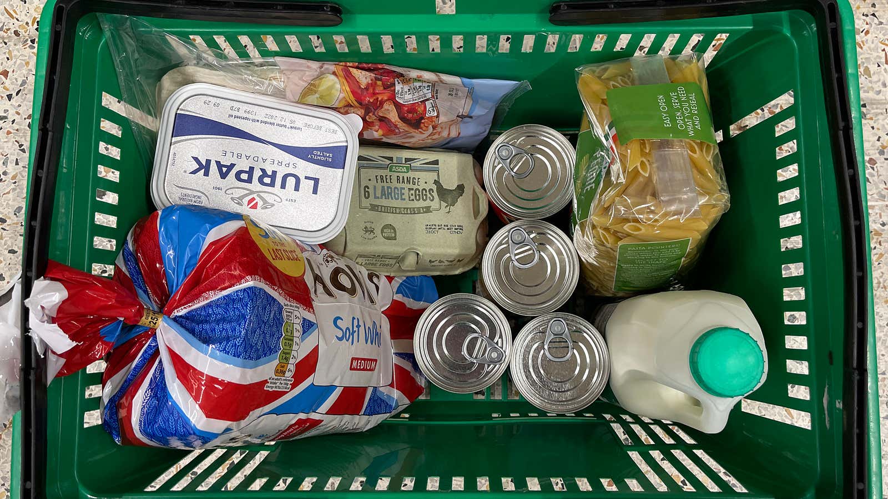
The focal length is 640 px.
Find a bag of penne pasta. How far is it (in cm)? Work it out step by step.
Location: (644, 172)
Endpoints: (635, 293), (652, 57)
Size in pixels = sqrt((652 - 635)**2 + (293 - 57)**2) = 237 px
Real size ~ 17.3 cm
Depth = focal length * real size / size in pixels = 640 * 17.3 / 237 = 46.7 cm
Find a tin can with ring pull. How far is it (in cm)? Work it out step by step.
Location: (559, 363)
Endpoints: (535, 319), (584, 407)
Size in pixels = sqrt((584 - 535)**2 + (407 - 319)**2) = 101 px
Real size ~ 8.1 cm
Depth = focal length * real size / size in pixels = 640 * 8.1 / 101 = 51.3 cm
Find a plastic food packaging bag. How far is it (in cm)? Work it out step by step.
Location: (304, 82)
Endpoints: (116, 64), (504, 113)
Size in pixels = sqrt((504 - 116)**2 + (113 - 64)**2) = 391 px
Real size ~ 32.7 cm
Depth = focal length * real size / size in pixels = 640 * 32.7 / 391 = 53.5 cm
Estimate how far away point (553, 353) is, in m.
0.511
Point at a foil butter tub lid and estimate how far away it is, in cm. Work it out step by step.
Location: (256, 160)
Endpoints: (158, 133), (352, 184)
Size in pixels = sqrt((352 - 158)**2 + (184 - 133)**2) = 201 px
Real size ~ 16.2 cm
Depth = focal length * real size / size in pixels = 640 * 16.2 / 201 = 51.6 cm
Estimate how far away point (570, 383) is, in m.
0.507
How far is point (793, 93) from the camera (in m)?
0.477
